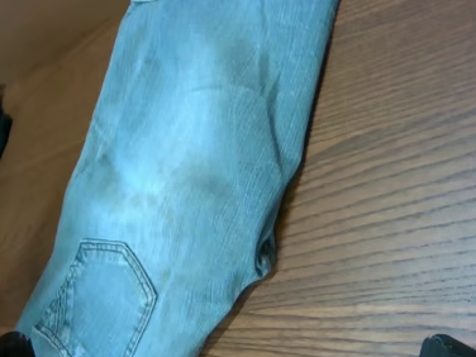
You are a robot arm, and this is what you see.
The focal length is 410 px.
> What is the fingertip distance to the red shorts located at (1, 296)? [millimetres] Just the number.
not visible
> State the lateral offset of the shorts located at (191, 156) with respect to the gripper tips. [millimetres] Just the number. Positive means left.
32
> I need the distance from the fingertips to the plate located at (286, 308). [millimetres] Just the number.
not found
